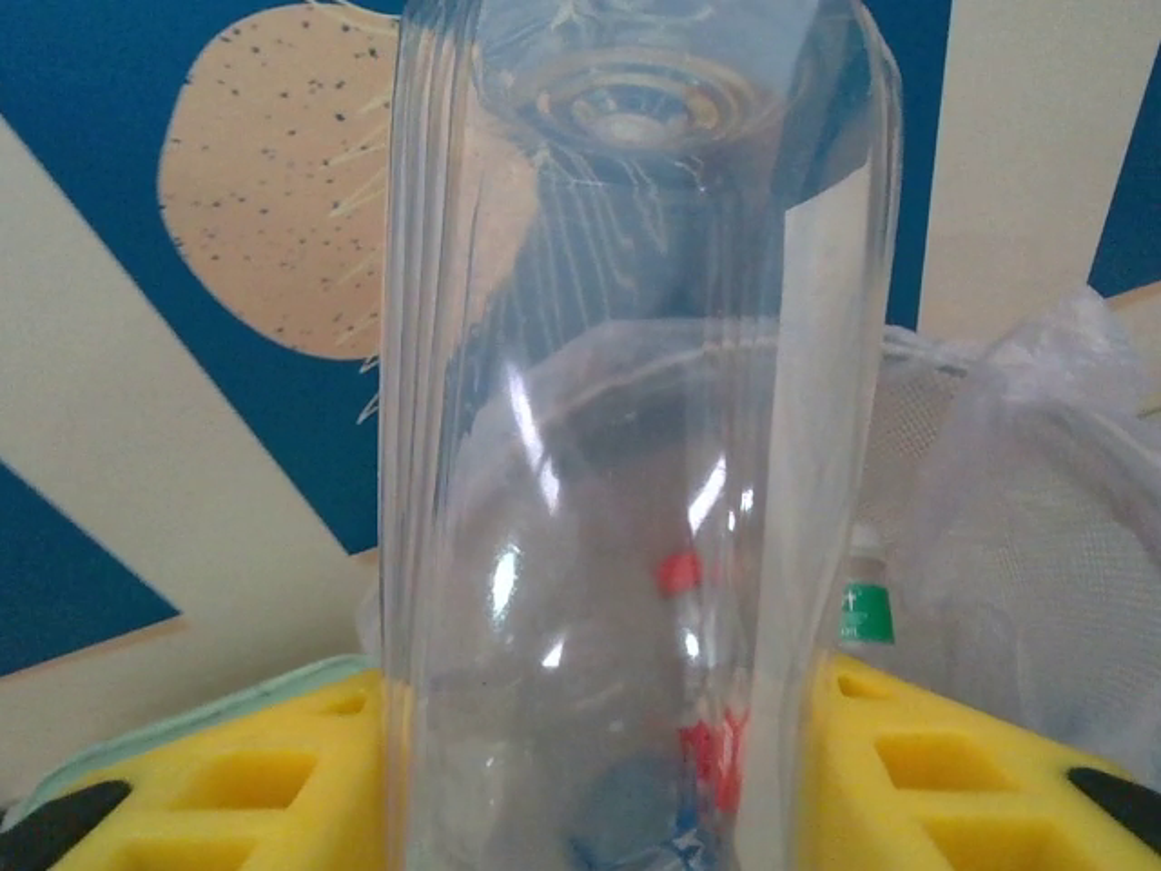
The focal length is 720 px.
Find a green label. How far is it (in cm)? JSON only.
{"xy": [864, 599], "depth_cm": 33.5}
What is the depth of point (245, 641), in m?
0.524
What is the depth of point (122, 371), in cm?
36.6
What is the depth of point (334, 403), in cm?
41.0
